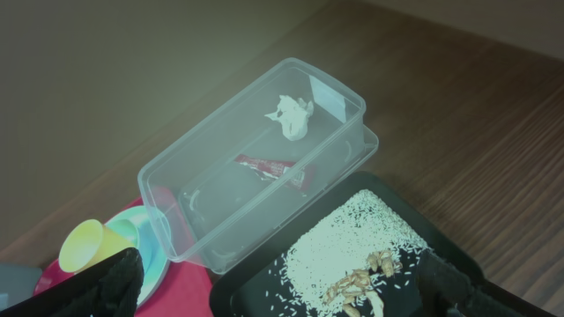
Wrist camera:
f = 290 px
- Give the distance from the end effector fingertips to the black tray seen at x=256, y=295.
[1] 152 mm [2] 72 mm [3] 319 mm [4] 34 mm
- 3
